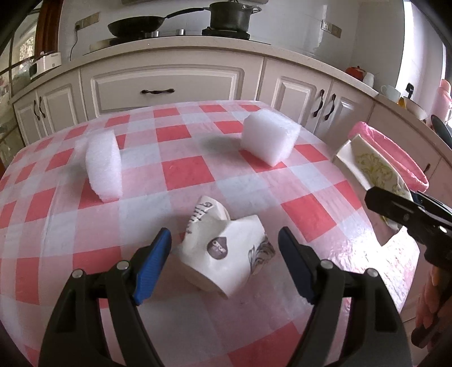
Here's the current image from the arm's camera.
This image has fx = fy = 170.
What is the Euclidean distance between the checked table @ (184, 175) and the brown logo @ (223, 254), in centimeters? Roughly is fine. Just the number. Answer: 13
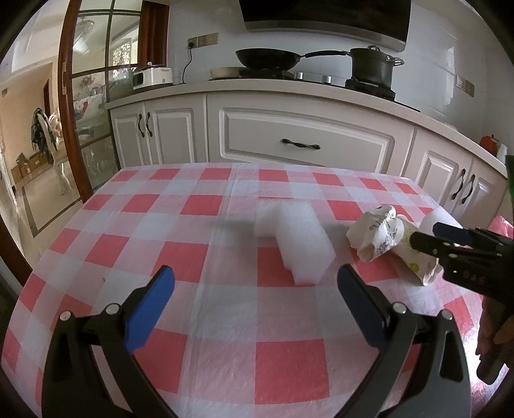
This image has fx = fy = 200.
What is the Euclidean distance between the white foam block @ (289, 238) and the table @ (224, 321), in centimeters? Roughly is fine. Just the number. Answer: 9
